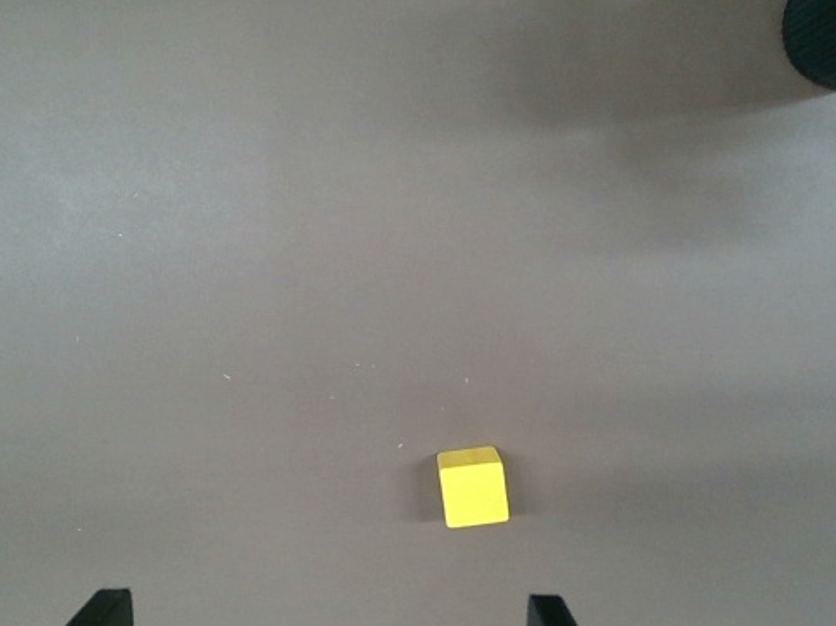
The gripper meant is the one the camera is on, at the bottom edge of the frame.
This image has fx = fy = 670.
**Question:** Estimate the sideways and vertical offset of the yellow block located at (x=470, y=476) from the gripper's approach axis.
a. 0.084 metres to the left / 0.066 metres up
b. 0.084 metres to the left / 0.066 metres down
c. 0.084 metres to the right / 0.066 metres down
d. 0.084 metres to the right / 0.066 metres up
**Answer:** c. 0.084 metres to the right / 0.066 metres down

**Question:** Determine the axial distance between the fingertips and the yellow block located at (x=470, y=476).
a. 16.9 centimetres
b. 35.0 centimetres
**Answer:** b. 35.0 centimetres

